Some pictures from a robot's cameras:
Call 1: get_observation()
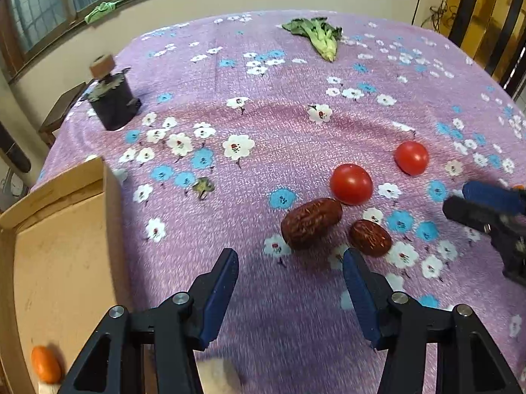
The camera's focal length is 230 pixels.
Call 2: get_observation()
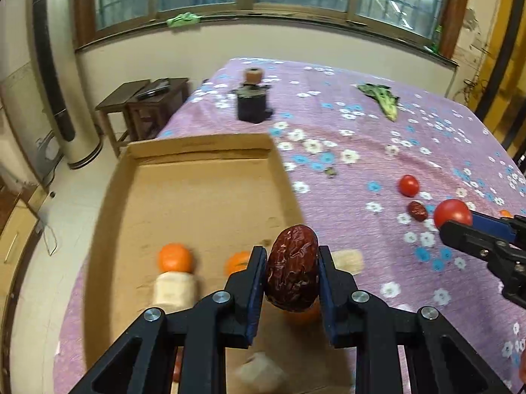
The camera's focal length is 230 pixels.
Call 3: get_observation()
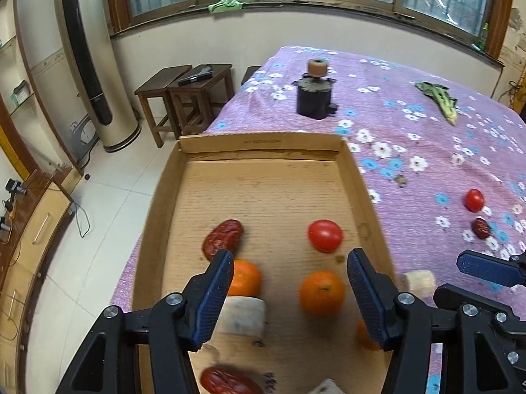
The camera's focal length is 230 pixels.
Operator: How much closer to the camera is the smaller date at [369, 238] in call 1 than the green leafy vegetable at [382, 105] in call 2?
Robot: 0.34 m.
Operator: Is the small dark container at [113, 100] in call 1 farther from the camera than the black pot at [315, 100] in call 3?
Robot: No.
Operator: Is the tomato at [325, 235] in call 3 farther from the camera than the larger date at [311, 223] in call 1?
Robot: Yes.
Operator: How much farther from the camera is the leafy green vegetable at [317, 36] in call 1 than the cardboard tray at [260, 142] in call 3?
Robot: 0.05 m.
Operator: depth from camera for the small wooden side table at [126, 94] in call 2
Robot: 1.08 m.
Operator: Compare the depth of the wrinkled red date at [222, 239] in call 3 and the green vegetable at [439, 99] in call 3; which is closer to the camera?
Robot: The wrinkled red date.
